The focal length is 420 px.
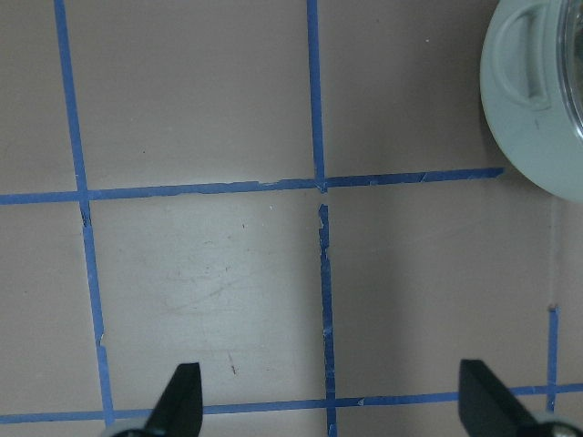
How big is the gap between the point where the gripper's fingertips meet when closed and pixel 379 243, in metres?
0.285

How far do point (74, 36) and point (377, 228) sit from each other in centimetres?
35.1

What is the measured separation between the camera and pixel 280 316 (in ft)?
1.454

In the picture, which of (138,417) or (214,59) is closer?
(214,59)

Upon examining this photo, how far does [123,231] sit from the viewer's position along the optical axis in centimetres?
42.9

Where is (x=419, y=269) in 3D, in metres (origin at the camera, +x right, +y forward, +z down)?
(0.129, 0.437, 0.054)

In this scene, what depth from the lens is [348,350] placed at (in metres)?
0.449

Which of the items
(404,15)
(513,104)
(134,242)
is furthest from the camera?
(134,242)

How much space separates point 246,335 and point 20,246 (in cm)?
24.9

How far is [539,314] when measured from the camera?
1.458 ft

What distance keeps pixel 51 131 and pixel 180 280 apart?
0.640ft

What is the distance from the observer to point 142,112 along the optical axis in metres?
0.413

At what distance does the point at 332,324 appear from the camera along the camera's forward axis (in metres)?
0.445

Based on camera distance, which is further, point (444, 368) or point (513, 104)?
point (444, 368)

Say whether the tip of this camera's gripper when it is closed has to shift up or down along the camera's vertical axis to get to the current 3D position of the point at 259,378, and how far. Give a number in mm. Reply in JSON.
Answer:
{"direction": "down", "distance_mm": 114}

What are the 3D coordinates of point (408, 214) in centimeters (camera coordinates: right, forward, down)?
(11.5, 42.9, -0.3)

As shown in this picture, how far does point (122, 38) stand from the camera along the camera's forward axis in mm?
403

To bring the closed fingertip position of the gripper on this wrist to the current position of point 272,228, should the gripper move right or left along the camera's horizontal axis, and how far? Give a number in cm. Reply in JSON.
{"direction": "left", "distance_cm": 3.5}

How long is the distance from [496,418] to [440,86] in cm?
35.8

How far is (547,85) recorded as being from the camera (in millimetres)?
316

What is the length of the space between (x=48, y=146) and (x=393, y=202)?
1.143 feet

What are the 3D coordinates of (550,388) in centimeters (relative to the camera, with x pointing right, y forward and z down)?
(27.7, 45.6, 18.6)

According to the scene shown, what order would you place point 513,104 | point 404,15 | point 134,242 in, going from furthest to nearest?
point 134,242 → point 404,15 → point 513,104

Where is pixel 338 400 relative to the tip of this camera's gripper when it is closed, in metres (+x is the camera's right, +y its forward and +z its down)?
(0.035, 0.296, 0.139)

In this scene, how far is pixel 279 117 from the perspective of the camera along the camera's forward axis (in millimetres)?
415

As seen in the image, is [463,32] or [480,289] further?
[480,289]

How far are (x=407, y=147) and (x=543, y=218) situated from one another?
159 millimetres
